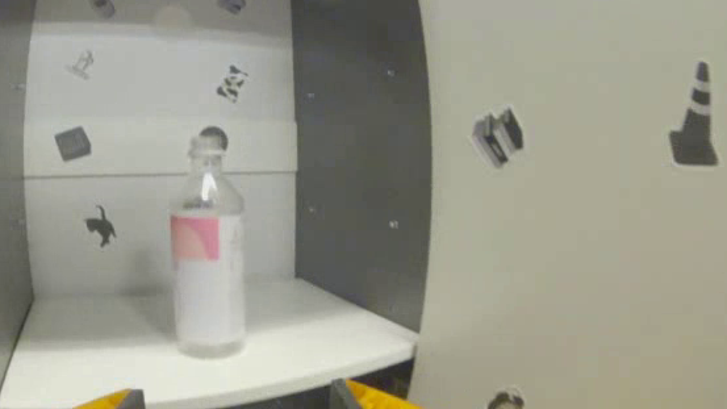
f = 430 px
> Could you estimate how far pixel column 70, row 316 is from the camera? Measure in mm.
~351 mm
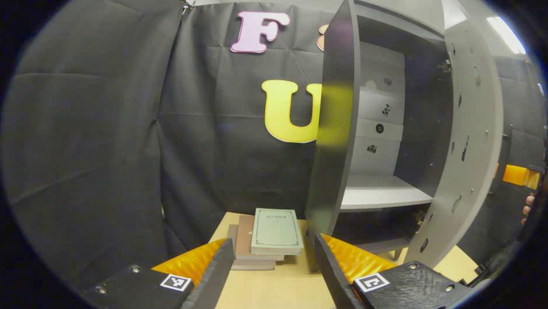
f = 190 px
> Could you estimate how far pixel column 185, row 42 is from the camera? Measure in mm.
~761 mm
